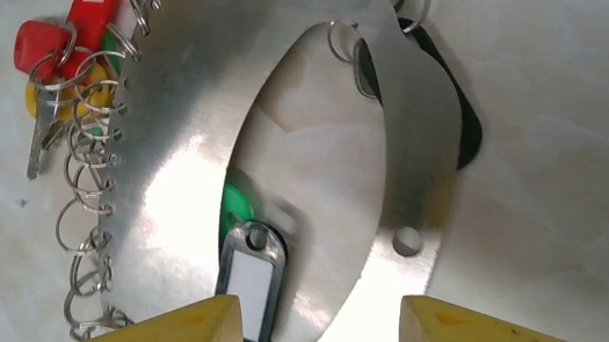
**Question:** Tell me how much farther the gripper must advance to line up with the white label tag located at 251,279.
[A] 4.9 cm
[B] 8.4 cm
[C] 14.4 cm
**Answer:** [A] 4.9 cm

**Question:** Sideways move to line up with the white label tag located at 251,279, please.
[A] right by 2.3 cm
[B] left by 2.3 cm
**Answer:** [B] left by 2.3 cm

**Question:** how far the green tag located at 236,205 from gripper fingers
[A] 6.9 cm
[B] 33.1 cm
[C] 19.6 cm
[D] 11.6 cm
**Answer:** [A] 6.9 cm

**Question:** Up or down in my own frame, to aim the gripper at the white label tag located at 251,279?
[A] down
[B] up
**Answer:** [A] down

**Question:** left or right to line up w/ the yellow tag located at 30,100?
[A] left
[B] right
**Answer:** [A] left

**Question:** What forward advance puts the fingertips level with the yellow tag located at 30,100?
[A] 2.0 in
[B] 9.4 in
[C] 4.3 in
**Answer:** [C] 4.3 in

